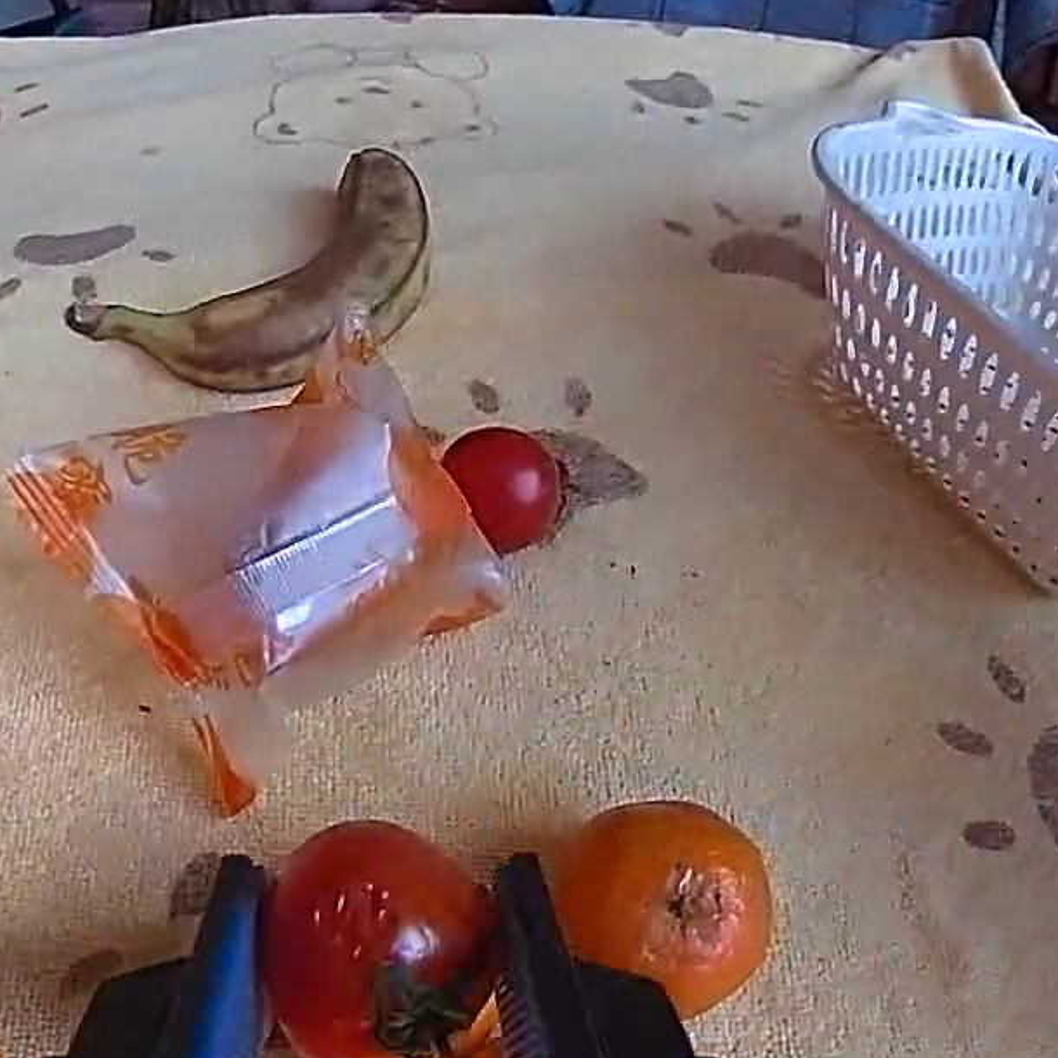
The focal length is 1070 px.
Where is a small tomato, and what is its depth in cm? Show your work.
Location: (503, 489)
Edge pixels: (480, 427), (545, 541)
Size in the image = √((545 - 480)² + (541 - 427)²) = 131 px
Actual size ≈ 3.1 cm
Distance from the camera = focal length · actual size / size in the image = 1070 · 3.1 / 131 = 25.3 cm
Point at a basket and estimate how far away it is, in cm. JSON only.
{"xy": [1015, 339], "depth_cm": 19.9}
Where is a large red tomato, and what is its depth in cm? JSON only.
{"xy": [373, 946], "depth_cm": 11.2}
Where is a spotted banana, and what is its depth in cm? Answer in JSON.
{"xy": [295, 278], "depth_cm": 28.9}
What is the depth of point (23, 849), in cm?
20.0
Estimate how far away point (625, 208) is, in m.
0.366
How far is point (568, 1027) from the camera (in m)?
0.087
